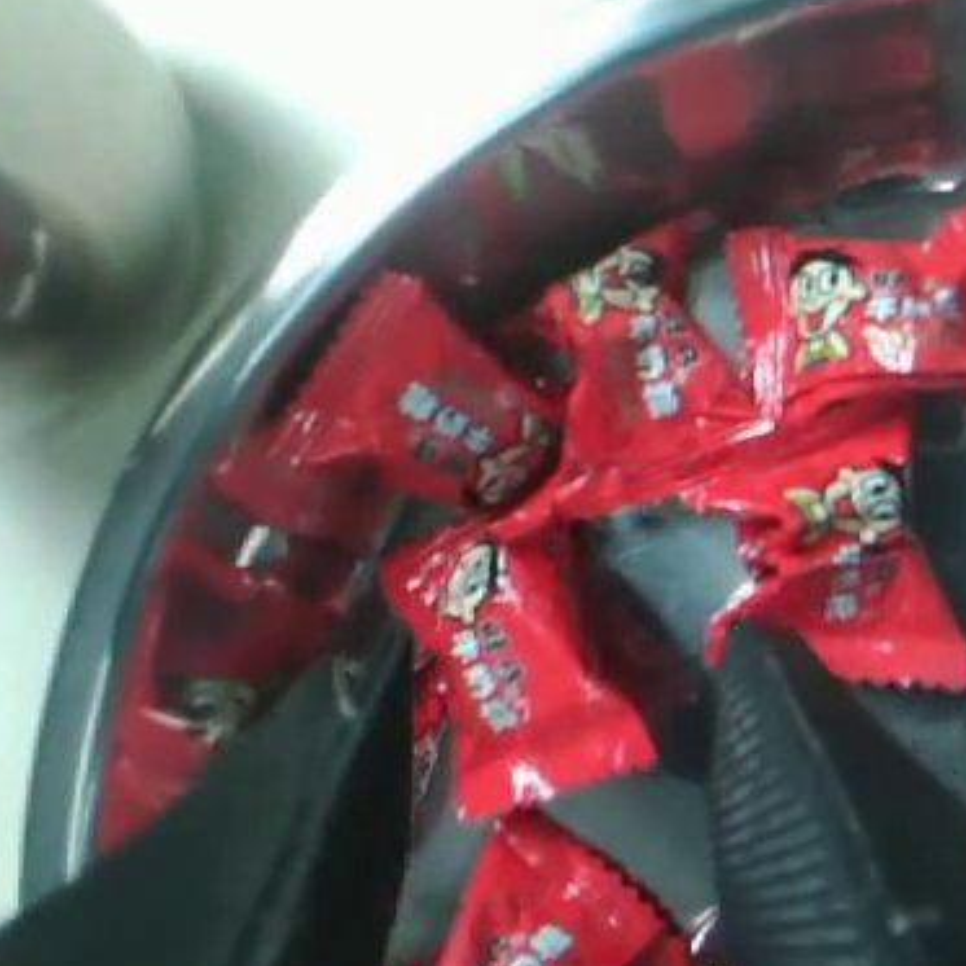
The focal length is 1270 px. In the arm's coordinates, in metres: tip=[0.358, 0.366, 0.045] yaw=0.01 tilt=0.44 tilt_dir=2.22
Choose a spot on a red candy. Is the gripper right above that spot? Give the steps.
Red candy: at (542, 726)
Spot straight below the gripper: (669, 601)
Offset right in the picture: about -0.013 m
Offset up in the picture: about -0.015 m
Picture right, in the arm's axes = (cos(yaw), sin(yaw)) = (cos(0.01), sin(0.01)) = (1.000, 0.010)
Picture up, in the arm's axes = (-sin(yaw), cos(yaw)) = (-0.010, 1.000)
Move = offset right * picture right + offset up * picture up = -0.013 * (1.000, 0.010) + (-0.015) * (-0.010, 1.000) = (-0.013, -0.015) m
New position = tip + move = (0.358, 0.366) + (-0.013, -0.015) = (0.345, 0.351) m
Distance to move = sqrt((-0.013)^2 + (-0.015)^2) = 0.01985 m
Lined up (within 0.02 m)? 0.01985 < 0.02, so yes
